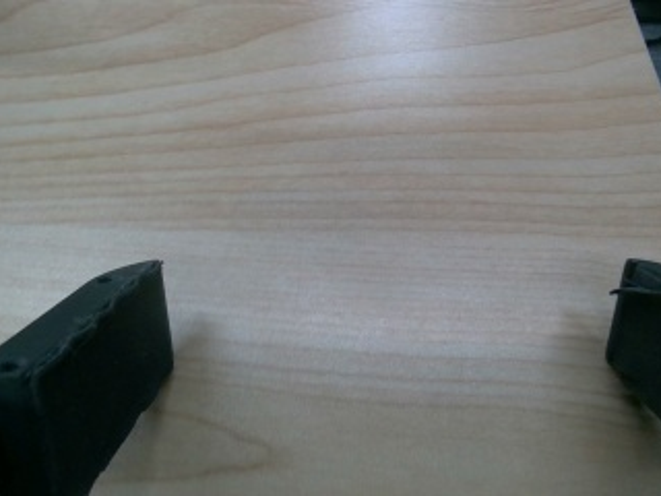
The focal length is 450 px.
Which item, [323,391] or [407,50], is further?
[407,50]

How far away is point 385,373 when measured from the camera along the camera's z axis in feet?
0.310

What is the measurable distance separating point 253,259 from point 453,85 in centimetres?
7.8

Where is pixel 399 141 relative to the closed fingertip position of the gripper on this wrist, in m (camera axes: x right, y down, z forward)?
(0.005, -0.036, 0.010)

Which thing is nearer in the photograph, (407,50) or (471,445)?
(471,445)

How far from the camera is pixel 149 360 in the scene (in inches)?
3.10

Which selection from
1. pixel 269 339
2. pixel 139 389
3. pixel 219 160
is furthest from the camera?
pixel 219 160

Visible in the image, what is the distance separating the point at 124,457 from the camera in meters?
0.089

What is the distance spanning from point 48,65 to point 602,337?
171 millimetres

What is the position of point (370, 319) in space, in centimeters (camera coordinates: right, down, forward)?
(0.9, 1.6, 10.0)

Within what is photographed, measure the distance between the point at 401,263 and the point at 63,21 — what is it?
137 millimetres

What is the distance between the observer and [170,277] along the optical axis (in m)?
0.107

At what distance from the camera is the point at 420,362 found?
95 millimetres

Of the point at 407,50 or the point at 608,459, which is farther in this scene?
the point at 407,50

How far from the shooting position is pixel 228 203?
11.5 cm

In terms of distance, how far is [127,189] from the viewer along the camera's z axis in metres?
0.118

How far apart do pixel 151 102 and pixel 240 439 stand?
9.7 cm

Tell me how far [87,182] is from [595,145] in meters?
0.137

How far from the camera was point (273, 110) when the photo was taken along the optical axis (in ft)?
0.423

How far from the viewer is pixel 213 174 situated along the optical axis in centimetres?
11.9

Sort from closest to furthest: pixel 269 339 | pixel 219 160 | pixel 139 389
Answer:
pixel 139 389 < pixel 269 339 < pixel 219 160

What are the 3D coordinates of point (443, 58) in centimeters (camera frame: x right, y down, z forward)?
(3.5, -5.8, 13.6)

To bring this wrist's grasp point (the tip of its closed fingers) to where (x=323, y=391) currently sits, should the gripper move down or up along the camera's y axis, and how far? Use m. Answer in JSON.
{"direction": "down", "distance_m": 0.023}

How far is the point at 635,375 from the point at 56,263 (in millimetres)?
125

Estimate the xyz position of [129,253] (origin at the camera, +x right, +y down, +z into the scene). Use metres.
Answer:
(-0.048, 0.001, 0.110)

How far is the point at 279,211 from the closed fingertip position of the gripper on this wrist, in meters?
0.031

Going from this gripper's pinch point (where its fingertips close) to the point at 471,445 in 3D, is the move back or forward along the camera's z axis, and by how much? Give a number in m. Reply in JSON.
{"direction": "back", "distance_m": 0.025}
